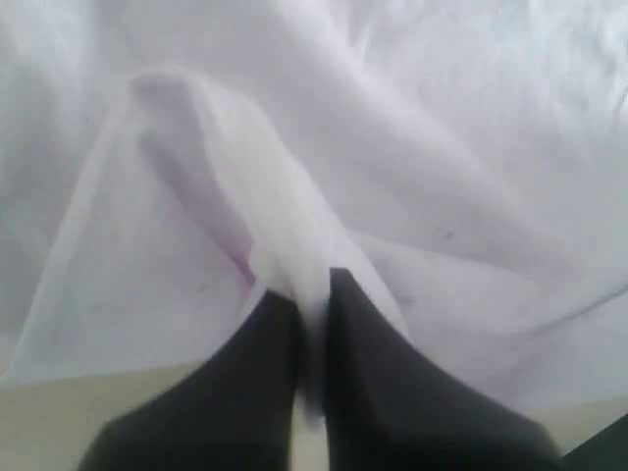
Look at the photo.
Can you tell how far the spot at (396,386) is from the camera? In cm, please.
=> I'd say 7.4 cm.
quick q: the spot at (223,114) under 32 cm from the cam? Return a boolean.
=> True
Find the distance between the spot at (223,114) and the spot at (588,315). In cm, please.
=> Roughly 28.6 cm in a straight line.
